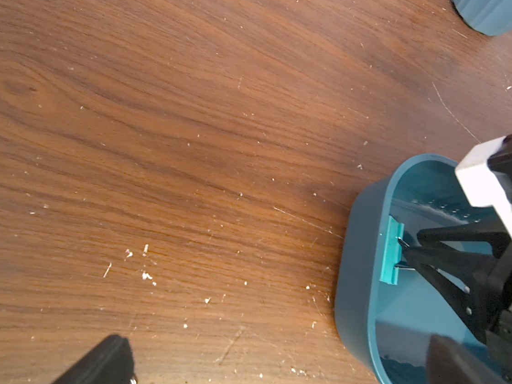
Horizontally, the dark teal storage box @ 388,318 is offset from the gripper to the right.
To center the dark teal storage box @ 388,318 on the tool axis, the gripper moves 0.099m right and 0.144m down.
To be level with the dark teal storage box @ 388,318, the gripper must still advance 0.118m.
